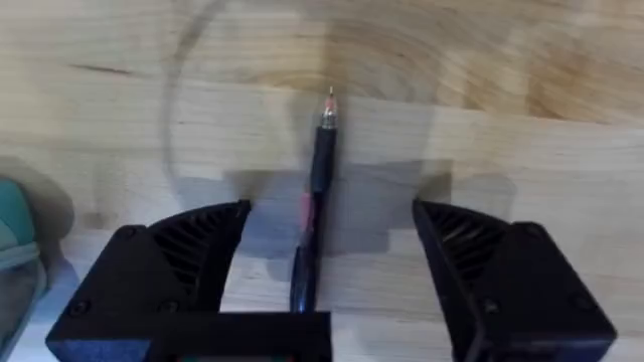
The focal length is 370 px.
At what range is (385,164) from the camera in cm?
20.1

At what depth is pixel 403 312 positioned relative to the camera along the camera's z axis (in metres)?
0.235

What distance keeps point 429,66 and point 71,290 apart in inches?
9.58

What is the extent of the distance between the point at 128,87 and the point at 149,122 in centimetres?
1.9

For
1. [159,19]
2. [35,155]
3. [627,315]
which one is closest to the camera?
[159,19]

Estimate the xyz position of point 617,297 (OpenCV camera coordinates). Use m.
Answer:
(0.186, 0.078, 0.235)

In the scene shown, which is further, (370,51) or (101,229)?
(101,229)

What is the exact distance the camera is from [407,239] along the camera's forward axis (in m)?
0.217

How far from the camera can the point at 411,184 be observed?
0.673ft

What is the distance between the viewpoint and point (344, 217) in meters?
0.211

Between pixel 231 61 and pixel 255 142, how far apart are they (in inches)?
1.64

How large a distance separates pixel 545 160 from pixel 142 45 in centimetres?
21.8

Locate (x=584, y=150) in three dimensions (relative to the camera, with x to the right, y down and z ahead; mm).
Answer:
(141, -14, 201)

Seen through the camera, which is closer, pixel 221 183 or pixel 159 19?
pixel 159 19

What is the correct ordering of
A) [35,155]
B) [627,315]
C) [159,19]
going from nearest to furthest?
[159,19] → [35,155] → [627,315]

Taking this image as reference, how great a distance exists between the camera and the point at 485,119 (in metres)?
0.194

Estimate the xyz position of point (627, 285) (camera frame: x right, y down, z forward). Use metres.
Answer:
(0.190, 0.069, 0.232)

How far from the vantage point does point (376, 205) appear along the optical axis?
0.687ft

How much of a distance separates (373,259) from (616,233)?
0.476 feet

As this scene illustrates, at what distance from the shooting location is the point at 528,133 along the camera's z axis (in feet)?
0.645

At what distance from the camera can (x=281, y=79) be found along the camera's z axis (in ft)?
0.604

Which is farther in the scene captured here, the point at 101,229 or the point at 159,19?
the point at 101,229

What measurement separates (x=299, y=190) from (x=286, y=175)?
11 mm
